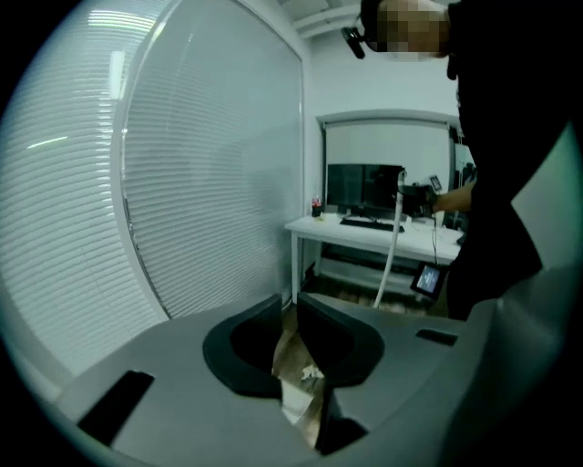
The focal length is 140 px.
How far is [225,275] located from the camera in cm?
62.5

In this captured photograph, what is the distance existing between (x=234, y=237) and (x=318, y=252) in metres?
1.00

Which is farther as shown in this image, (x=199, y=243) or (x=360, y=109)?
(x=360, y=109)

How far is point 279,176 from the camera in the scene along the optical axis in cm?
86.1

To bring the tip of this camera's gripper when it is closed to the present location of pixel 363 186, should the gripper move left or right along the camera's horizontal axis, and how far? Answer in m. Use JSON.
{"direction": "right", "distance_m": 0.559}

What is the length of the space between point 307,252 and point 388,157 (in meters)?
1.20

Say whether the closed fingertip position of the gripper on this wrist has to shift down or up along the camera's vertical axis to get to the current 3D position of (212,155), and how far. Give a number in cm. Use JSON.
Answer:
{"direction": "up", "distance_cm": 36.2}

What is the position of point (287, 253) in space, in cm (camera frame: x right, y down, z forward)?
(-2.2, 17.9, 109.5)

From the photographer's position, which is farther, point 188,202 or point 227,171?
point 227,171

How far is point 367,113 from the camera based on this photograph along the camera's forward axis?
910 mm

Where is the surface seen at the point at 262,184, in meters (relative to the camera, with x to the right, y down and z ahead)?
(-0.156, -0.265, 0.754)

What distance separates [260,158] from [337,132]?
38.99 inches

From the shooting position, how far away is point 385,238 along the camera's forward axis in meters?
0.67

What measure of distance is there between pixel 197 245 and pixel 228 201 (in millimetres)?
238

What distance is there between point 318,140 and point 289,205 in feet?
2.63

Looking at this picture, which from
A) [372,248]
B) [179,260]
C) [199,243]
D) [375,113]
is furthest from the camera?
[375,113]

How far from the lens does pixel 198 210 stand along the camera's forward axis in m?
0.47

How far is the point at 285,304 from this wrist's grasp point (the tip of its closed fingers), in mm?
1173

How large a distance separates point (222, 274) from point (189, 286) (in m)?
0.17

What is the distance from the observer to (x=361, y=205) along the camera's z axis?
1.03 meters

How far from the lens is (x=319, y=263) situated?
146.6cm

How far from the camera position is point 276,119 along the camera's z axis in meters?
0.73

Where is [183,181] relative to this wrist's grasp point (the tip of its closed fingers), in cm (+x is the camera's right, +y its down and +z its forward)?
(-39.0, -23.2, 29.4)

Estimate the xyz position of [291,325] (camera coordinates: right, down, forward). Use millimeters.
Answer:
(14, 722, 931)

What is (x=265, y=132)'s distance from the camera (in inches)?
26.83

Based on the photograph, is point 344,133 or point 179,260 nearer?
point 179,260

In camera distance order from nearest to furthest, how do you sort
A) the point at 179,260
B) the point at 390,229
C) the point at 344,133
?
the point at 179,260, the point at 390,229, the point at 344,133
